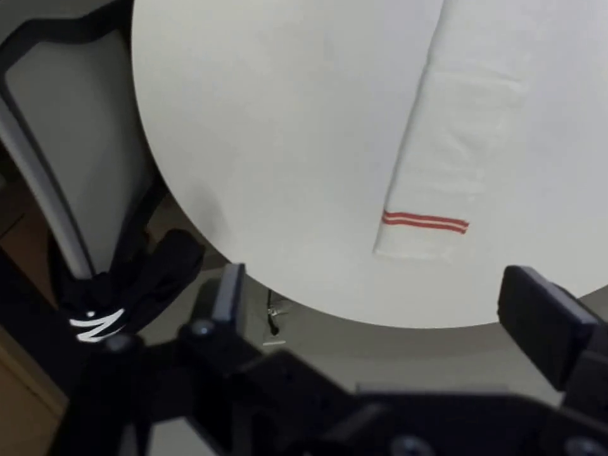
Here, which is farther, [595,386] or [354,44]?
[354,44]

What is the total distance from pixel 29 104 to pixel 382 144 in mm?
477

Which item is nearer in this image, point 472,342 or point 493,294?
point 493,294

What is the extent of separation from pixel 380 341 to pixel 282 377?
1.111 meters

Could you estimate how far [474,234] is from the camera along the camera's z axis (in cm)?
79.3

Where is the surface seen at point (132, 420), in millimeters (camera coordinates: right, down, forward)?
(-31, 35, 84)

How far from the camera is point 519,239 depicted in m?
0.786

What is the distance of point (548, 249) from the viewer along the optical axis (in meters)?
0.787

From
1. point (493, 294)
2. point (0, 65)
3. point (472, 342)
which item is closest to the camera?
point (0, 65)

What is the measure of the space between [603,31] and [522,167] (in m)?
0.200

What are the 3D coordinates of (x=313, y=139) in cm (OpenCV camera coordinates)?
(1.4, -13.9, 73.4)

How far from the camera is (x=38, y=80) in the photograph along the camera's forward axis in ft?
1.638

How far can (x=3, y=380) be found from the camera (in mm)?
1104

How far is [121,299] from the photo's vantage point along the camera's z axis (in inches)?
20.18

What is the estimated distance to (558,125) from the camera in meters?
0.678

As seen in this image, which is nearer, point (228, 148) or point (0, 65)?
point (0, 65)

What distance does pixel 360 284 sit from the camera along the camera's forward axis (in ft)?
2.905

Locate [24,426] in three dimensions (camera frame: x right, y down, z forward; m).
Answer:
(-0.698, 0.496, 1.131)

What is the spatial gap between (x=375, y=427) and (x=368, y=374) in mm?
1080

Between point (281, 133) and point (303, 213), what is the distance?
0.503ft

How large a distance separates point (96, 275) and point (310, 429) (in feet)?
1.628

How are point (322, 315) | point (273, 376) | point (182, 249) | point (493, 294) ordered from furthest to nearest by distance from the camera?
point (322, 315) > point (493, 294) > point (182, 249) > point (273, 376)

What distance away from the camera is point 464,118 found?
680 millimetres
